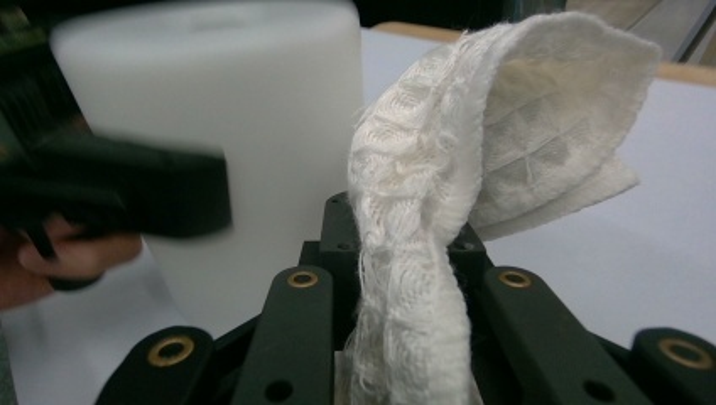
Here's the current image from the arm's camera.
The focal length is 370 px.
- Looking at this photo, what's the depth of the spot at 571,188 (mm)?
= 118
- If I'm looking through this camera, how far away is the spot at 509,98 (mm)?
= 106
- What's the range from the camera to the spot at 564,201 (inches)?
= 4.8
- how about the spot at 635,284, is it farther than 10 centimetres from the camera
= Yes.
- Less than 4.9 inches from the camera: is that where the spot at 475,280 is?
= Yes.
